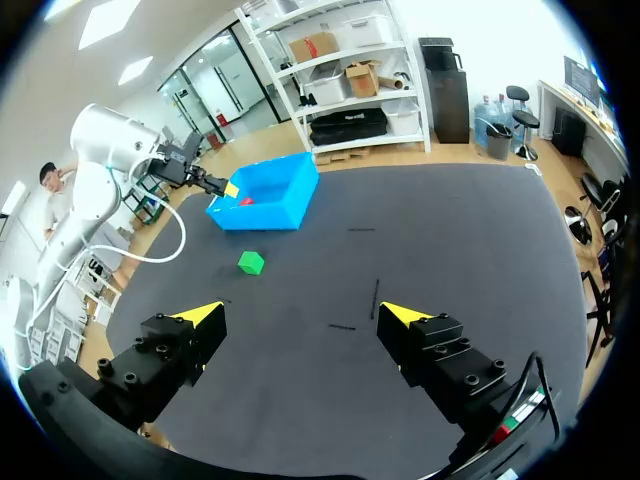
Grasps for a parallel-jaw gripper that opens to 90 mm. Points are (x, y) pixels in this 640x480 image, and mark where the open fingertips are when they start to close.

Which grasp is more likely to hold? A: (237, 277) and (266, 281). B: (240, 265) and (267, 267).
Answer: B

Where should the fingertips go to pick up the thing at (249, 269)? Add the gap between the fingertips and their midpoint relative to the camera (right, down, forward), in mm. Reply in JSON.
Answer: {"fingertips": [[244, 282], [260, 249]], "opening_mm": 72, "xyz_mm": [-103, 58, 375]}

